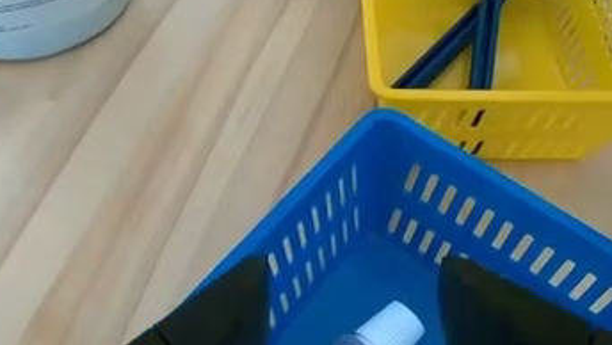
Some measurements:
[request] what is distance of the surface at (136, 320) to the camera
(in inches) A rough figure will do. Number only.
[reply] 8
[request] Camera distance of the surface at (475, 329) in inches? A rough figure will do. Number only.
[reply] 3
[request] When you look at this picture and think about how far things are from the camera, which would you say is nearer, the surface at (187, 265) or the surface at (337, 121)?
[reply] surface at (187, 265)
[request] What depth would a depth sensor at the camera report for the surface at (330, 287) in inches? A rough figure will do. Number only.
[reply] 8
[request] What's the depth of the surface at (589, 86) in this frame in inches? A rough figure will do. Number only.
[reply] 10
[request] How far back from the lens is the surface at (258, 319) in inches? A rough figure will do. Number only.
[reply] 4
